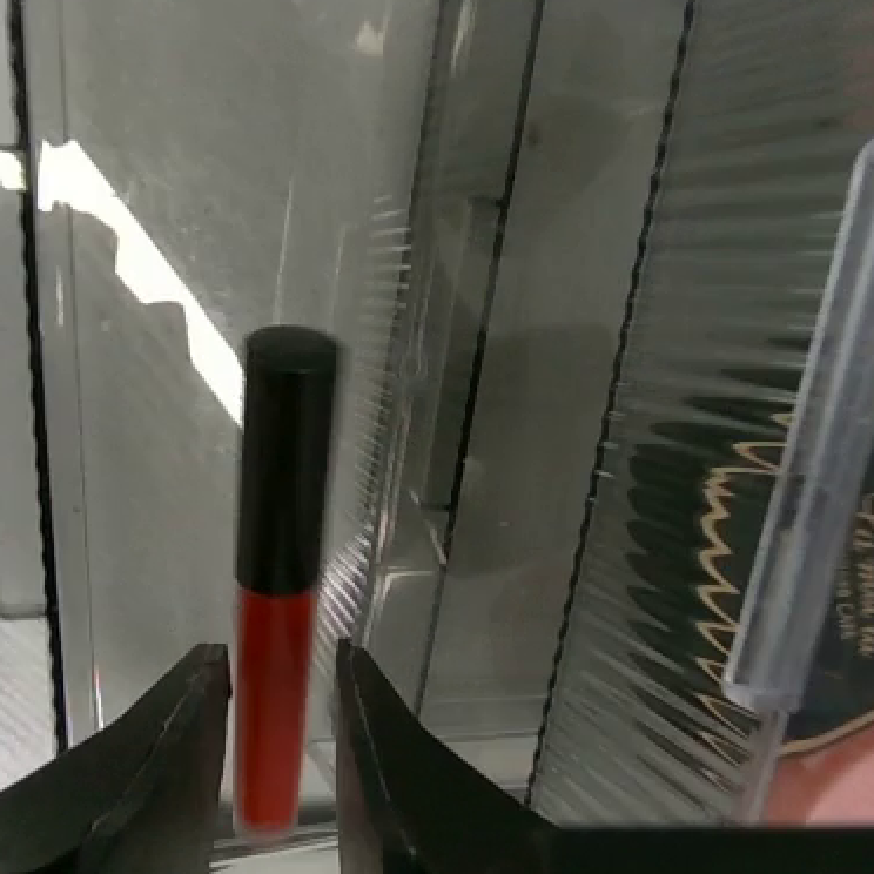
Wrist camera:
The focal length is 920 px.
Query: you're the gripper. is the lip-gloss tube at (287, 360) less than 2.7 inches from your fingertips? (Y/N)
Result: Y
